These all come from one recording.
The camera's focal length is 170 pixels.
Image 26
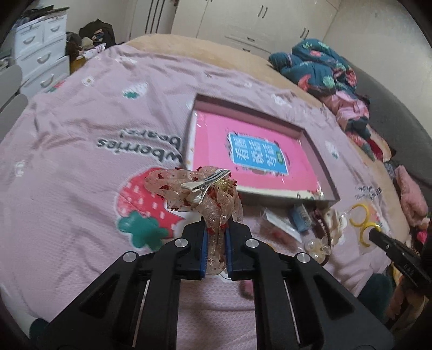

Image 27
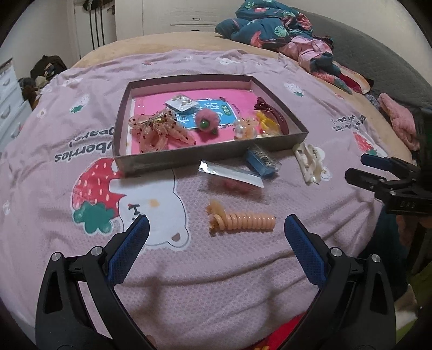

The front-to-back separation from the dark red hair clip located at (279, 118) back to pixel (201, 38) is 627 millimetres.
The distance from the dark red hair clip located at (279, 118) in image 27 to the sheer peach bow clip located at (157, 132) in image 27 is 217 millimetres.
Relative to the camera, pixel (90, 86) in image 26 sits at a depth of 272 millimetres.
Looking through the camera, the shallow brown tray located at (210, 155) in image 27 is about 215 millimetres away.
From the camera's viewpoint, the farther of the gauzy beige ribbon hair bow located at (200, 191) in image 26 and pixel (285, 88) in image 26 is pixel (285, 88) in image 26.
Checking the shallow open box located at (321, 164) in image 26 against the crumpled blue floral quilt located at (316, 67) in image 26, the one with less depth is the shallow open box.
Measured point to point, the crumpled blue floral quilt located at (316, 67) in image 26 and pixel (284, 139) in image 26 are 1048 millimetres apart.
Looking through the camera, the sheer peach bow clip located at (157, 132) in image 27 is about 216 millimetres away.
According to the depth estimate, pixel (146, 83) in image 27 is 303 millimetres from the camera.
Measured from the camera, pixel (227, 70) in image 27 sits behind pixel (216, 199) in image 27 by 246 millimetres.
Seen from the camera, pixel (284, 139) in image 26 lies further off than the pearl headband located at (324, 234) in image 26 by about 176 millimetres.
